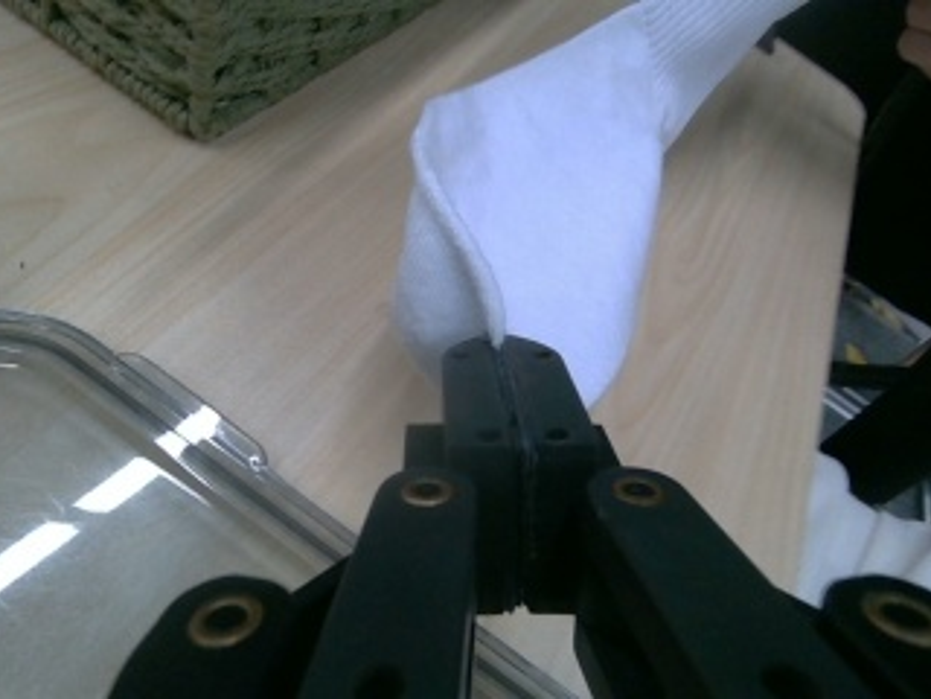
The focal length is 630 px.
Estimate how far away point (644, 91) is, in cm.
20.1
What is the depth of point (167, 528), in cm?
13.6
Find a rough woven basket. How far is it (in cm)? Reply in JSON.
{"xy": [208, 59], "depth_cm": 17.3}
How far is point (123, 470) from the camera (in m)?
0.139
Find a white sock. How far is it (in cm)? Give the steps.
Position in the image: (536, 147)
Opposite edges: (437, 99), (656, 208)
Size in pixels = sqrt((656 - 437)**2 + (208 - 99)**2) = 245 px
Physical size ~ 7.0 cm
Depth = focal length * physical size / size in pixels = 630 * 7.0 / 245 = 18.0 cm
